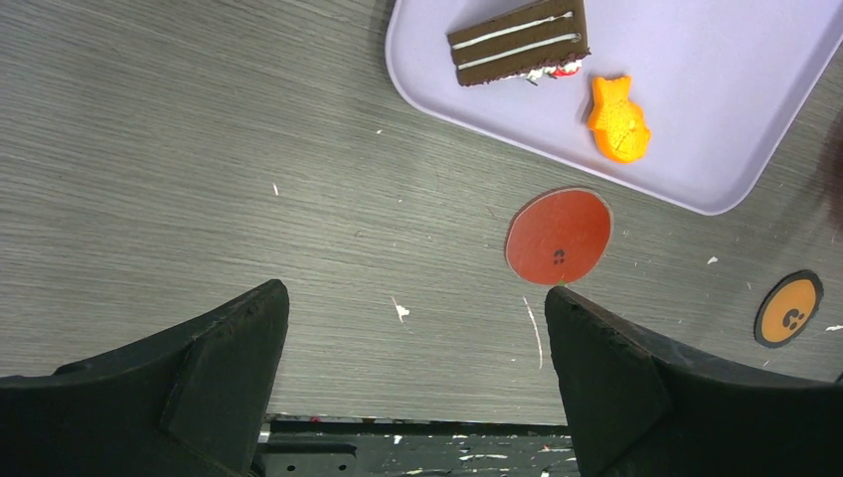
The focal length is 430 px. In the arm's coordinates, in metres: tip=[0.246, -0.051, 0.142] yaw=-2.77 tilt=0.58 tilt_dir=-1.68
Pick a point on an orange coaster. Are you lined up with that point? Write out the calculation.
Orange coaster: at (560, 231)
Where the gripper would land: (356, 198)
Error right in the picture ≈ 0.147 m
Error up in the picture ≈ -0.036 m
Picture right, in the arm's axes = (cos(yaw), sin(yaw)) = (cos(-2.77), sin(-2.77)) = (-0.932, -0.363)
Picture up, in the arm's axes = (-sin(yaw), cos(yaw)) = (0.363, -0.932)
Move = error right × picture right + error up × picture up = 0.147 × (-0.932, -0.363) + (-0.036) × (0.363, -0.932) = (-0.150, -0.020) m
Goal = tip + move = (0.246, -0.051) + (-0.150, -0.020) = (0.096, -0.071) m
Length of the move = √((-0.150)² + (-0.020)²) = 0.151 m
Lined up (within 0.02 m)? 0.151 ≥ 0.02, so no
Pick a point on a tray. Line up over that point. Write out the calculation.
Tray: at (724, 59)
Where the gripper would land: (356, 198)
Error right in the picture ≈ 0.256 m
Error up in the picture ≈ 0.083 m
Picture right, in the arm's axes = (cos(yaw), sin(yaw)) = (cos(-2.77), sin(-2.77)) = (-0.932, -0.363)
Picture up, in the arm's axes = (-sin(yaw), cos(yaw)) = (0.363, -0.932)
Move = error right × picture right + error up × picture up = 0.256 × (-0.932, -0.363) + 0.083 × (0.363, -0.932) = (-0.208, -0.170) m
Goal = tip + move = (0.246, -0.051) + (-0.208, -0.170) = (0.038, -0.221) m
Length of the move = √((-0.208)² + (-0.170)²) = 0.269 m
Lined up to begin with (within 0.02 m)? 0.269 ≥ 0.02, so no
